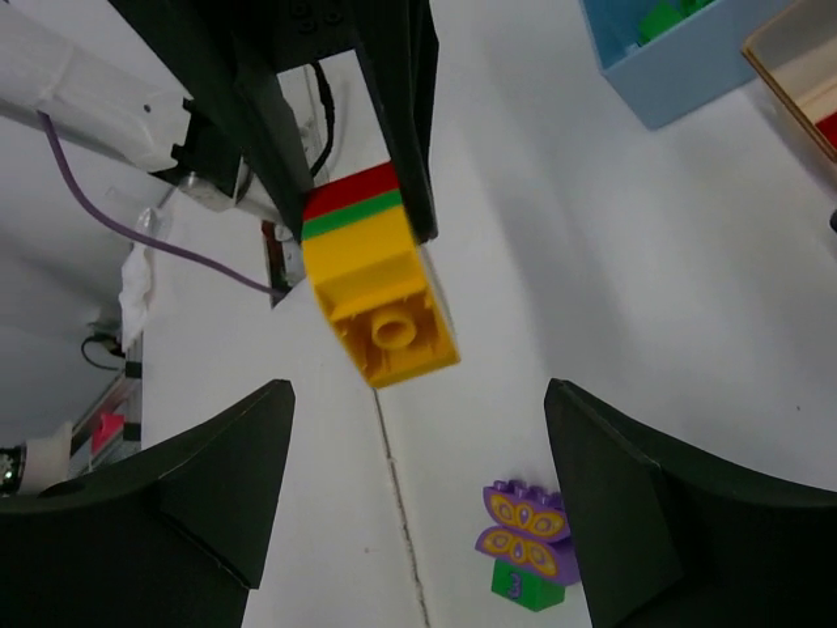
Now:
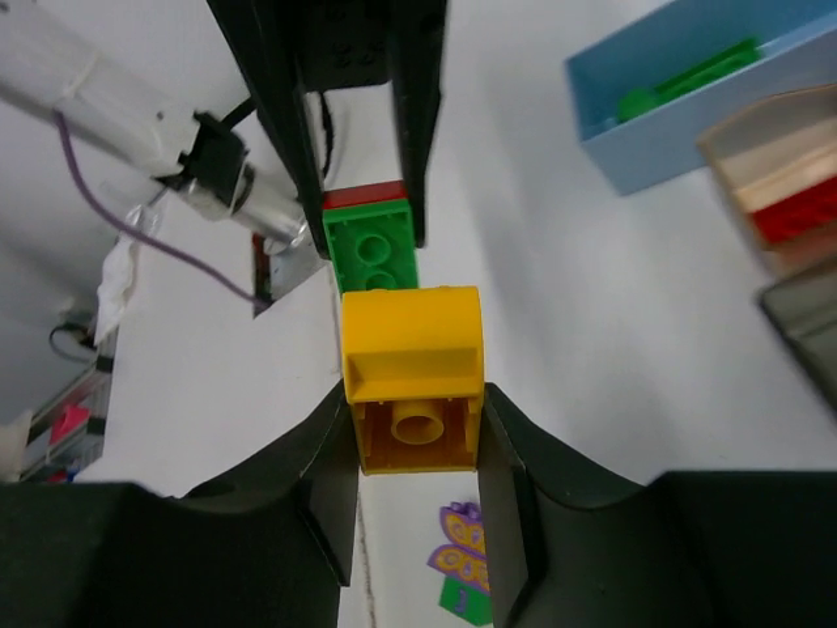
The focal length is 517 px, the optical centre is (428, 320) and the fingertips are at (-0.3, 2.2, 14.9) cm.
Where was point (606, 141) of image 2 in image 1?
[628, 67]
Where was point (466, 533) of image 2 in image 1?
[513, 513]
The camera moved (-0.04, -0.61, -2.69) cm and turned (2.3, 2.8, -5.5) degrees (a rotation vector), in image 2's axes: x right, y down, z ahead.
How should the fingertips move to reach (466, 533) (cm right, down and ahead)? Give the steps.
In image 1: (513, 513)
Lens distortion: small
With the camera's turn undone = (513, 513) rotated by (-2.3, -2.8, 5.5) degrees = (468, 542)
Disparity in y = 542 - 533 = 9 px, too small to triangulate
Estimated depth ≈ 32.8 cm
Right of the camera = (x - centre x) × depth / focal length = (466 - 428) × 32.8 / 517 = 2.4 cm
Down from the camera = (y - centre y) × depth / focal length = (533 - 320) × 32.8 / 517 = 13.5 cm
From the fingertips = (right, down, depth) - fingertips = (2.4, 13.5, 32.8) - (-0.3, 2.2, 14.9) = (2.7, 11.3, 17.9) cm
Would closing now pinch that exact spot? no
